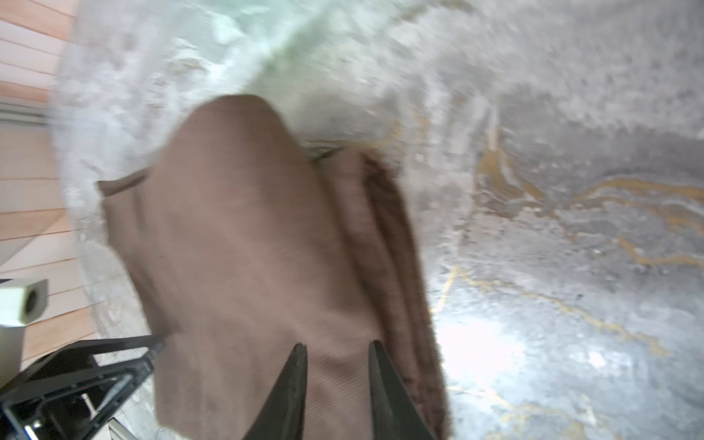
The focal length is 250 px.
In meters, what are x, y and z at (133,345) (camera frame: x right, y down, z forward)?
(-0.198, 0.120, 0.242)

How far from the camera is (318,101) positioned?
0.519ft

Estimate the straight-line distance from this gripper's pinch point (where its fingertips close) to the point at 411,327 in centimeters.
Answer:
5.7

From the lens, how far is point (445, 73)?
0.12 metres

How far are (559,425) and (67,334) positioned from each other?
3.012ft

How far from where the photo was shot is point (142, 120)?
0.30m

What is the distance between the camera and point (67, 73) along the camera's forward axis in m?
0.44

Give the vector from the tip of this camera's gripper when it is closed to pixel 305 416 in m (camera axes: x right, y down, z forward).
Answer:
(-0.016, 0.062, 0.053)

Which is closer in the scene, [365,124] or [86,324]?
[365,124]

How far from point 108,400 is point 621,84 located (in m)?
0.37

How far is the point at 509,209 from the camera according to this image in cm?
11.1

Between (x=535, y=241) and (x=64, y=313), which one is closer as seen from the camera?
(x=535, y=241)

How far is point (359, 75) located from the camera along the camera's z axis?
0.14 metres

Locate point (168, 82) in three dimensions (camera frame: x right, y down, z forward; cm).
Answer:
(-17.2, -12.9, 25.4)

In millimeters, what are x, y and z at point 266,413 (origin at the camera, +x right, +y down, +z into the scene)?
(-17, 47, 62)

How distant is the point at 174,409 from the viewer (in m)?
0.25

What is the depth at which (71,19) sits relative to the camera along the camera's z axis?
394 millimetres

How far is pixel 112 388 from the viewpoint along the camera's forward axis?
205 millimetres

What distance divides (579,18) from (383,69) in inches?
3.04

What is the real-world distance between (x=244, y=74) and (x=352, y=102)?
101 mm

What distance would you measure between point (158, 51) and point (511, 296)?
1.185ft

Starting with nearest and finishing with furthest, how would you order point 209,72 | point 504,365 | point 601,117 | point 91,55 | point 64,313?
point 601,117 → point 504,365 → point 209,72 → point 91,55 → point 64,313

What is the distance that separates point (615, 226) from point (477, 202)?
0.05 m

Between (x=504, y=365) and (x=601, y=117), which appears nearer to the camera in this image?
(x=601, y=117)

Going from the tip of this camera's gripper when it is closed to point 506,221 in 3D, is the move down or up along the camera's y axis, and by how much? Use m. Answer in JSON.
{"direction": "up", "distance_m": 0.048}

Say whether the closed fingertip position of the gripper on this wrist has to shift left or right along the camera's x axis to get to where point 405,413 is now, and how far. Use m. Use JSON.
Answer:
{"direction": "right", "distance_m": 0.019}

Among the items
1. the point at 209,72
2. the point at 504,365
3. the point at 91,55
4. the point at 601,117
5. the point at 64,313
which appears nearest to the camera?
the point at 601,117
